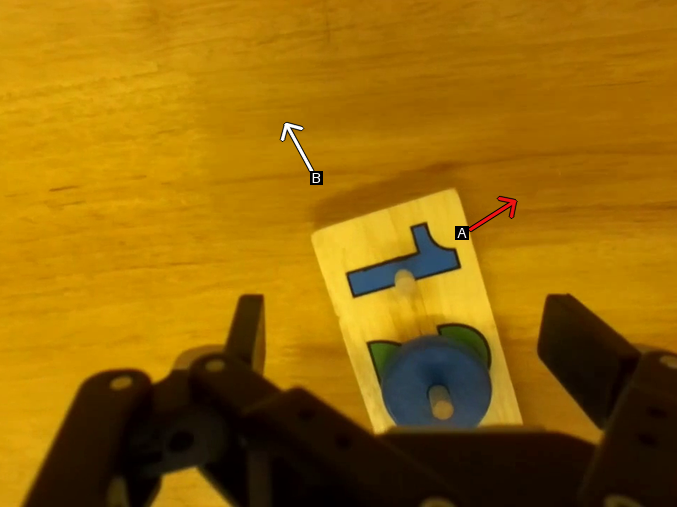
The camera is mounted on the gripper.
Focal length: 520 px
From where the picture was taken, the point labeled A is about 0.189 metres away.
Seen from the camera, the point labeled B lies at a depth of 0.189 metres.
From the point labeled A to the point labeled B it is 0.087 metres.
